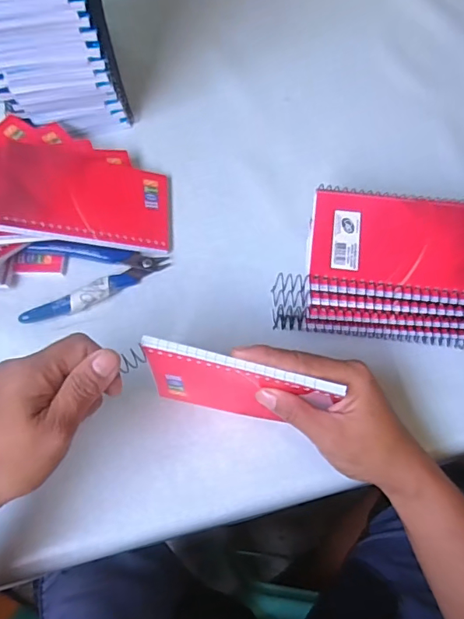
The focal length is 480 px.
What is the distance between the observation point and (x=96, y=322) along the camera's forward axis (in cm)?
39.4

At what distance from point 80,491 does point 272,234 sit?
26.3 cm

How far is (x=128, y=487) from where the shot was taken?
328 millimetres

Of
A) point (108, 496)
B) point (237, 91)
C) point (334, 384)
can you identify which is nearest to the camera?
point (334, 384)

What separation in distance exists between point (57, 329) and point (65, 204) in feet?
0.331

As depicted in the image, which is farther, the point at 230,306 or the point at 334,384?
the point at 230,306

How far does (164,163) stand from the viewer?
1.554ft

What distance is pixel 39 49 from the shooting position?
41.2 centimetres

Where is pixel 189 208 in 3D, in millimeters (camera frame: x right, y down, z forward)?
(-38, -87, 449)

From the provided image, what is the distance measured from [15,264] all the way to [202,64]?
0.278m

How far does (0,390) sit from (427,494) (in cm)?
26.7

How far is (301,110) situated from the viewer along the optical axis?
49.5 centimetres

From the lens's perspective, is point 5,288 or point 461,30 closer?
point 5,288

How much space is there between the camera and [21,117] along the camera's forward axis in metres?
0.459

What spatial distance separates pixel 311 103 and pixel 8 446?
417mm

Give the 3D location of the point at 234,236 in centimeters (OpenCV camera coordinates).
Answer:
(0.3, -6.1, 43.2)

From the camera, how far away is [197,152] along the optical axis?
0.480 meters

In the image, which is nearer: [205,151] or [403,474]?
[403,474]

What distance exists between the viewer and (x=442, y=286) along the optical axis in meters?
0.331

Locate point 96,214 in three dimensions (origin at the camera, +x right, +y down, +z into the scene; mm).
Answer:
(-112, -75, 413)

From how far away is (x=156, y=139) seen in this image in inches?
19.19

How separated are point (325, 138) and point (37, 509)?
0.406 m

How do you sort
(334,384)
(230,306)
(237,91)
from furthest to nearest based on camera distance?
(237,91) > (230,306) > (334,384)
